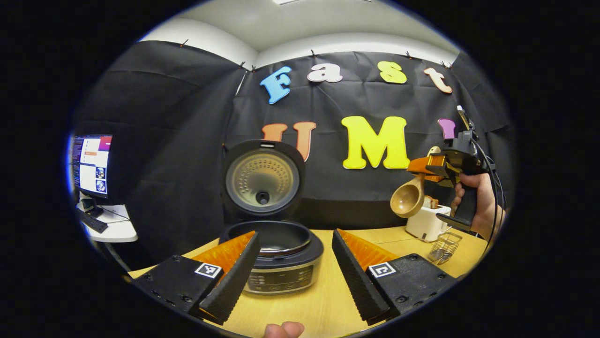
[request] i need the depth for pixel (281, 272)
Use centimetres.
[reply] ~18.8 centimetres.
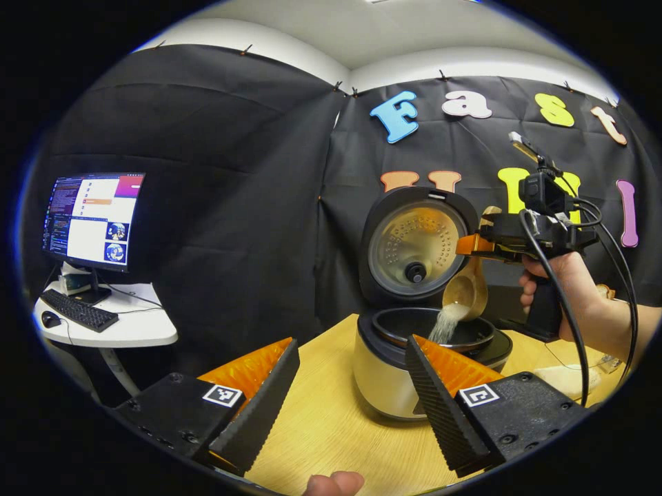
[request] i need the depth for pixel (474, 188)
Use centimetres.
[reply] ~63.6 centimetres.
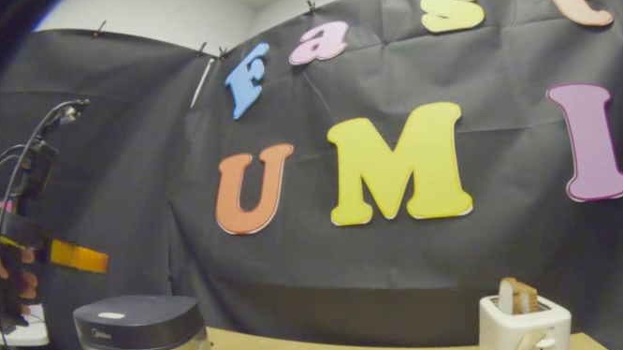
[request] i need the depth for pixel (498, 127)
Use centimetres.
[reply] ~59.1 centimetres.
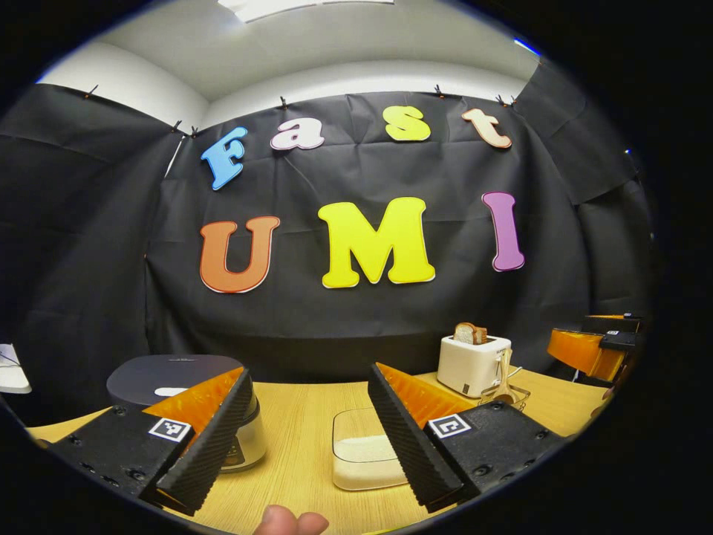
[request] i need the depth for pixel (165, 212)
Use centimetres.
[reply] ~74.9 centimetres.
